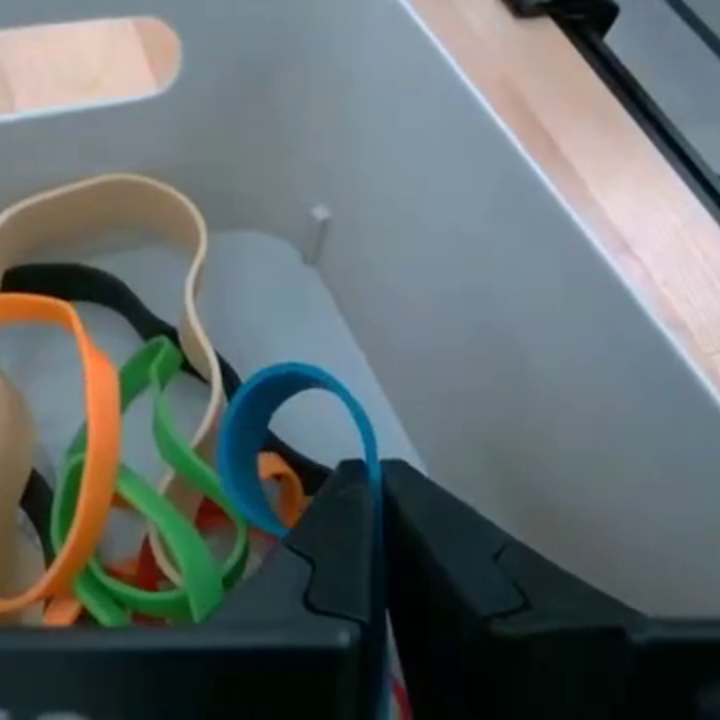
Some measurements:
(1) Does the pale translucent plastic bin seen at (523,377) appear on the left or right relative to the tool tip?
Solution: right
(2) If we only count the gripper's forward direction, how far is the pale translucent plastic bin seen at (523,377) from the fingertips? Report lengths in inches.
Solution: 1.4 inches
